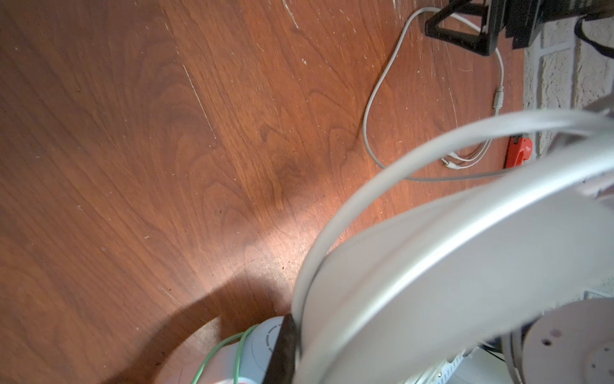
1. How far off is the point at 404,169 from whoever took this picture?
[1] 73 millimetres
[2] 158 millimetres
1
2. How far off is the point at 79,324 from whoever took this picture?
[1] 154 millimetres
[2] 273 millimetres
1
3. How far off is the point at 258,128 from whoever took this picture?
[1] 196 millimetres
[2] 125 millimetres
1
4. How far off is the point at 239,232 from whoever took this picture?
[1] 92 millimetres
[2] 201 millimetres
2
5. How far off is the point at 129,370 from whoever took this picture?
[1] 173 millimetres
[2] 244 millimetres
1
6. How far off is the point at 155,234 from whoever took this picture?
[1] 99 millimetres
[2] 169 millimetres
2
